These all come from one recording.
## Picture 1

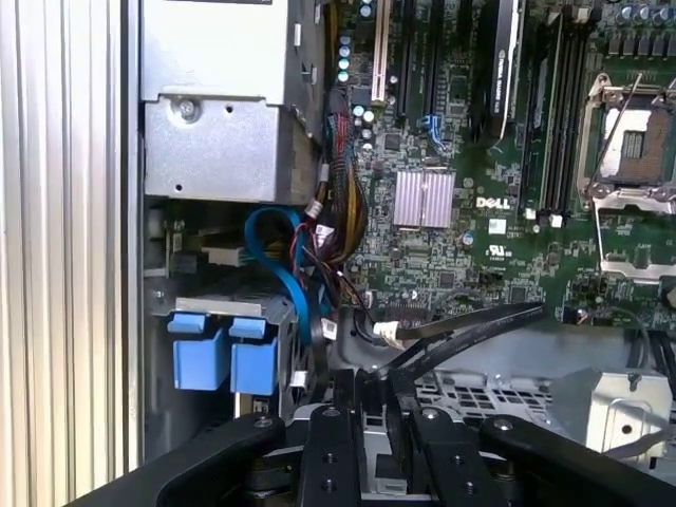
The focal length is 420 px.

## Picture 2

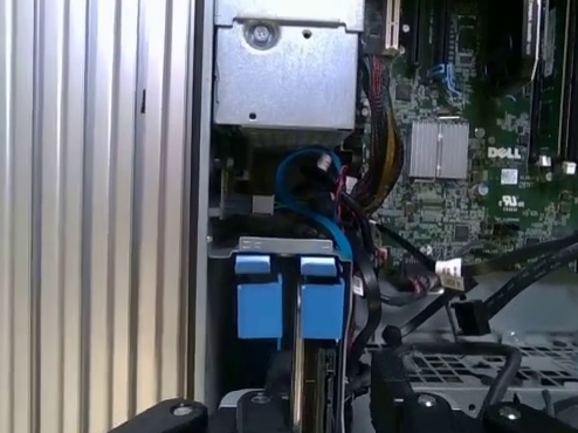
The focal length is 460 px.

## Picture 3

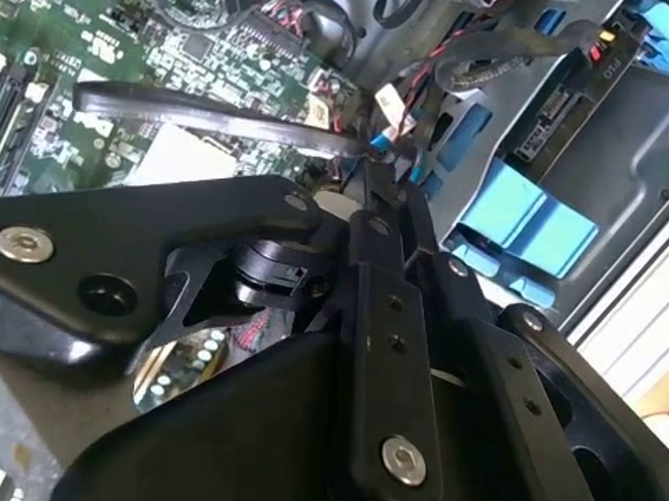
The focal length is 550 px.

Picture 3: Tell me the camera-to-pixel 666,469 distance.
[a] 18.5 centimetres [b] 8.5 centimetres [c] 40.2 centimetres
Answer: b
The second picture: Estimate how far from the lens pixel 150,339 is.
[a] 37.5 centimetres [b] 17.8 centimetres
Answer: a
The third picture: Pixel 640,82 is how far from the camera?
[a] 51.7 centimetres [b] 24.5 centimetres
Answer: b
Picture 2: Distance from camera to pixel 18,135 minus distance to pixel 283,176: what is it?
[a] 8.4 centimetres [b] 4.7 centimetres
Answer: a
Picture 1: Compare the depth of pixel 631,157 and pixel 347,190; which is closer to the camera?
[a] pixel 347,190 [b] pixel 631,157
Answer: a
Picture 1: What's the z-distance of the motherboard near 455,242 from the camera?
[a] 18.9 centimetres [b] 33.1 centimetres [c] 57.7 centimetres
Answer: b
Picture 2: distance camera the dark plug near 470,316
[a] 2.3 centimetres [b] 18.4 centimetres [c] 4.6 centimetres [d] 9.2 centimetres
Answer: b
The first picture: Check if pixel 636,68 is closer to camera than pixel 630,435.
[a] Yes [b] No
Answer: b
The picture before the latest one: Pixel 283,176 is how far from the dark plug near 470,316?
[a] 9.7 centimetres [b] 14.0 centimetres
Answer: b
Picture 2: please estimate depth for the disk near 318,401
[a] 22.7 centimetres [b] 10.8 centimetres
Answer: a
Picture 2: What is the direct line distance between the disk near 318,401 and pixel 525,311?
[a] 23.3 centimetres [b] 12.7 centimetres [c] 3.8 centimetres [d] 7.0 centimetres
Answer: a
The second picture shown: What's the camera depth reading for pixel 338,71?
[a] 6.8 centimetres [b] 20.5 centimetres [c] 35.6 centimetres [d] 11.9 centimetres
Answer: b
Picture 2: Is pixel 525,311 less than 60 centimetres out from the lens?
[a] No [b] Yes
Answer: b
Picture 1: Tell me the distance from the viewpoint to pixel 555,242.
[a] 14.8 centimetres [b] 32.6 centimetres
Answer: b
